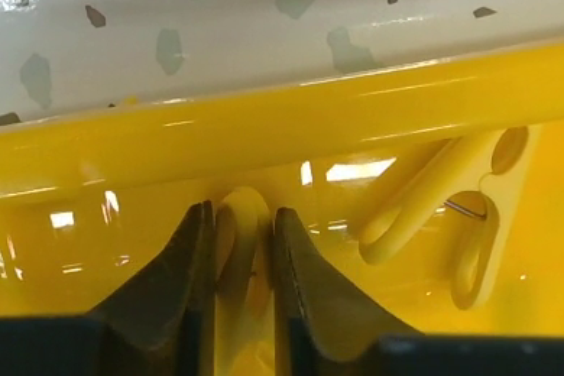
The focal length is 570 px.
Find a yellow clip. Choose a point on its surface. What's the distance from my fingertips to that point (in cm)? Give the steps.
Where the fingertips would meet: pixel (246, 222), depth: about 14.9 cm
Yellow clip: pixel (489, 162), depth: about 13.7 cm
Ahead = object depth - fingertip depth = 13.7 - 14.9 = -1.2 cm
Right of the fingertips: about 5.9 cm
Down from the fingertips: about -1.6 cm
Distance = sqrt(ahead^2 + right^2 + down^2) = sqrt((-1.2)^2 + 5.9^2 + (-1.6)^2) = 6.2 cm
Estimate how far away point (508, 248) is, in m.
0.159
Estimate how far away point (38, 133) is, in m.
0.091
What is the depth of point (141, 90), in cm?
14.8
